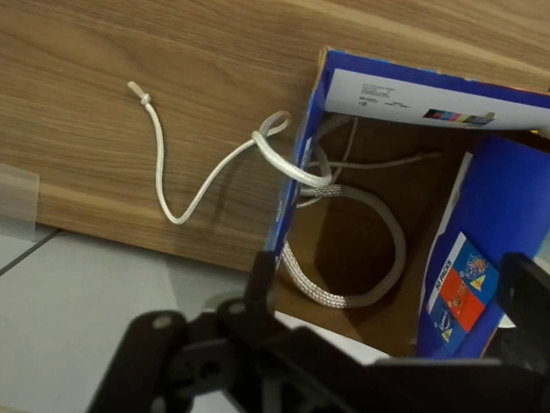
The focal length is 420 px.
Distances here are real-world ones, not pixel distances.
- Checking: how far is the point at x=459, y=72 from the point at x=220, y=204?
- 0.31 m
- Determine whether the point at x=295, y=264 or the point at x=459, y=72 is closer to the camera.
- The point at x=459, y=72
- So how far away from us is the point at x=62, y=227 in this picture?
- 0.55 m
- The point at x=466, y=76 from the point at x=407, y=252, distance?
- 0.21 m
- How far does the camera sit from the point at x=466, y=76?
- 0.43 m
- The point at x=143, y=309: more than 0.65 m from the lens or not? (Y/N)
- N
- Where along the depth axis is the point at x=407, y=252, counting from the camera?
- 0.51 m
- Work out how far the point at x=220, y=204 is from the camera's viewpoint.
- 0.52 m
